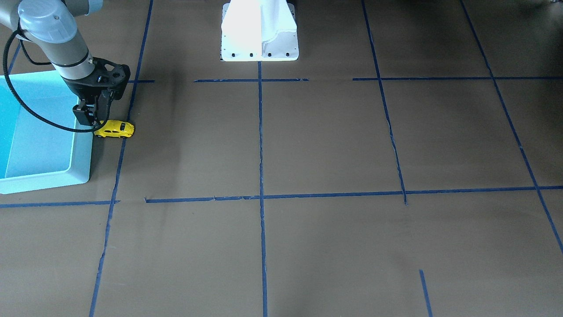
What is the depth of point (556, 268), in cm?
78.7
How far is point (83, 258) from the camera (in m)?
0.752
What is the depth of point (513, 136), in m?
0.955
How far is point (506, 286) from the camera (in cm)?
76.1
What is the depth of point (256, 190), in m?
0.841
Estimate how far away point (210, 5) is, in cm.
112.4
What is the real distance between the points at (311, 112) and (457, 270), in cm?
59.0
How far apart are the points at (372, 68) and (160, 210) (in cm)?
80.6
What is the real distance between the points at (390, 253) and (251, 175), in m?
0.423
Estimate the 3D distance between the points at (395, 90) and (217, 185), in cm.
65.3
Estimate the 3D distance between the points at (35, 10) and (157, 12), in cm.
64.0
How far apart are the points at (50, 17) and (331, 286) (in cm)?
79.6
